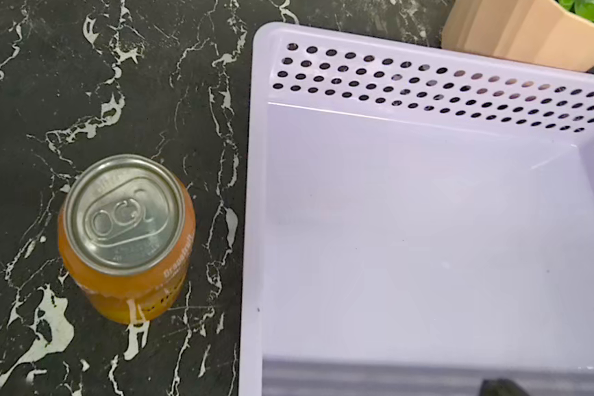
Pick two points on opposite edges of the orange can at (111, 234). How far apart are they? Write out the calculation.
True span ≈ 6.0 cm
Edge pixels: (58, 219), (190, 256)
Apparent span = sqrt((190 - 58)^2 + (256 - 219)^2) = 137 px
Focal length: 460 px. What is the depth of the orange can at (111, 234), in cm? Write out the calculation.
Distance = focal length * true span / apparent span = 460 * 6.0 / 137 = 20.1 cm
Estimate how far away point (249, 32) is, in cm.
41.6
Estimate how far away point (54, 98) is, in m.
0.35
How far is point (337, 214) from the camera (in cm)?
35.3
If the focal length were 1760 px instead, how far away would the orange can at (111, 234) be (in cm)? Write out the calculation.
Distance = focal length * true span / apparent span = 1760 * 6.0 / 137 = 77.1 cm
